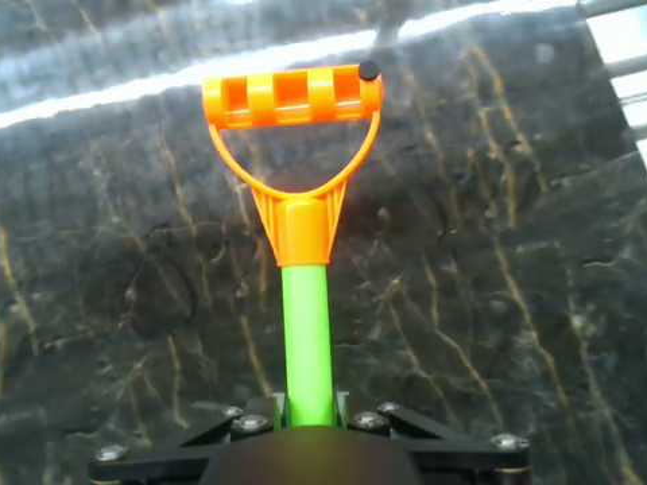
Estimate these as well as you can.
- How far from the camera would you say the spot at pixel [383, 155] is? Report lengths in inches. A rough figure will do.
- 14 in
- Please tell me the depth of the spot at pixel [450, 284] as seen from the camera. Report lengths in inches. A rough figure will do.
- 13 in
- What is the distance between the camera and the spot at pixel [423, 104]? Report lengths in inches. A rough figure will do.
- 14 in
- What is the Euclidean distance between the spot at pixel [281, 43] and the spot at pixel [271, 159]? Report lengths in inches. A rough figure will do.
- 3 in
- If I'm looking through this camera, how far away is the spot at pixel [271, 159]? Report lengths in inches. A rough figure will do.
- 14 in
